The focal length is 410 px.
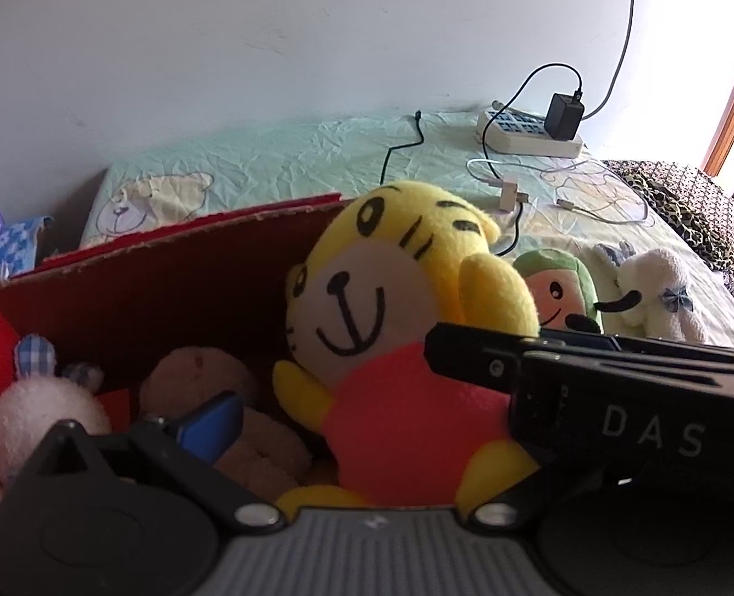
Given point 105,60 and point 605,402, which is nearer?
point 605,402

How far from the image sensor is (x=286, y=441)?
0.191 metres

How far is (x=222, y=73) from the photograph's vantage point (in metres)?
0.477

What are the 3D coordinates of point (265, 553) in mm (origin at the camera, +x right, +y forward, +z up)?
(-15, 50, -37)

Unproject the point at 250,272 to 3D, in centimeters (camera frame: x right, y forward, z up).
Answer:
(-6.8, 23.5, 1.5)

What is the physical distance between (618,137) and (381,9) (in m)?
0.686

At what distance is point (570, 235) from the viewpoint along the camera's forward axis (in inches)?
16.95

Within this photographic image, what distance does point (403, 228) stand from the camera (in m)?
0.170

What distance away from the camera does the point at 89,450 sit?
0.073m

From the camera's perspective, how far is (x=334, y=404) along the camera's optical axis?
17.6cm

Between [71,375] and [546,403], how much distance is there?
26.6 cm

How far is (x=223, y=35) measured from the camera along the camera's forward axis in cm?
43.6

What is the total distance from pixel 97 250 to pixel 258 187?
0.284 m

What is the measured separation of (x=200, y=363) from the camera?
0.649 ft

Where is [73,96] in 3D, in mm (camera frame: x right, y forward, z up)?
(-405, 404, 274)

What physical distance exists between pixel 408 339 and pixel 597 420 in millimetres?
102

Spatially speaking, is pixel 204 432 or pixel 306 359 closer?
pixel 204 432

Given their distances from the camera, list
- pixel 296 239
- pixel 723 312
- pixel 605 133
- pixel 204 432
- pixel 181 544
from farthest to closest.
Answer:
pixel 605 133
pixel 723 312
pixel 296 239
pixel 204 432
pixel 181 544

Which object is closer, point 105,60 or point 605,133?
point 105,60

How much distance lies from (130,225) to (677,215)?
3.063 feet

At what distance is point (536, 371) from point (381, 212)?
12.1 cm

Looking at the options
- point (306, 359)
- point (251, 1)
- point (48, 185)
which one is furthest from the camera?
point (48, 185)

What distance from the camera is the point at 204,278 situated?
8.90 inches
